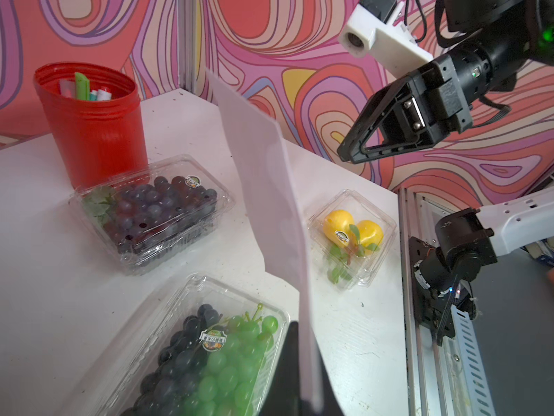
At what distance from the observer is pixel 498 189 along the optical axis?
0.575 m

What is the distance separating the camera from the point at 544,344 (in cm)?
40.2

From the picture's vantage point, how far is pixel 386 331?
35.3 centimetres

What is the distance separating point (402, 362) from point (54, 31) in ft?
2.506

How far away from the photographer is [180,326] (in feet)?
0.947

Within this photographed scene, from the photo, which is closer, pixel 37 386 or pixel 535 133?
pixel 37 386

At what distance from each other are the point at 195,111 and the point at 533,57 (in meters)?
0.660

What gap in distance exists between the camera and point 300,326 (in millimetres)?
88

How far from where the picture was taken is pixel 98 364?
26.0cm

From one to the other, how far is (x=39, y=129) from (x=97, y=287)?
358mm

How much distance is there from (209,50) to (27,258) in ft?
2.049

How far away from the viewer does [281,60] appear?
2.046ft

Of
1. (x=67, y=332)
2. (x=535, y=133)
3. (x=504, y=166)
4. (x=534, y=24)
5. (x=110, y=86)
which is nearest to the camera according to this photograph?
(x=534, y=24)

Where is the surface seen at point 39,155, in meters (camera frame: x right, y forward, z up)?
(-0.392, 0.425, 0.082)

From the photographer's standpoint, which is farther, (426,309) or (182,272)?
(426,309)

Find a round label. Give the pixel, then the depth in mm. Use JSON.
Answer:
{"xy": [211, 340], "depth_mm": 237}

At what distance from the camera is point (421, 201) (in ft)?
2.116

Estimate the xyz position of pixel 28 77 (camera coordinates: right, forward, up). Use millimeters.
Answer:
(-418, 433, 207)
